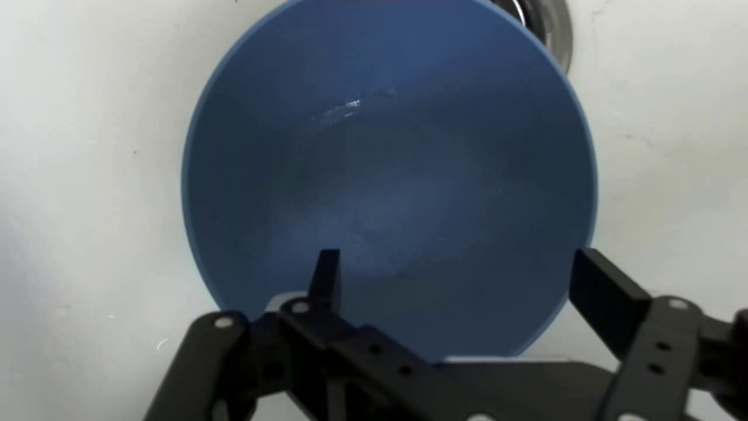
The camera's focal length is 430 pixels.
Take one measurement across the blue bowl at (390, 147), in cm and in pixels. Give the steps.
Physical span ≈ 16.5 cm
Edges: (183, 180), (595, 180)
Span in pixels = 595 - 183 = 412 px
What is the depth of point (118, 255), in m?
0.217
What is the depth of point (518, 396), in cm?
8.5
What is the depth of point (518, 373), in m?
0.092
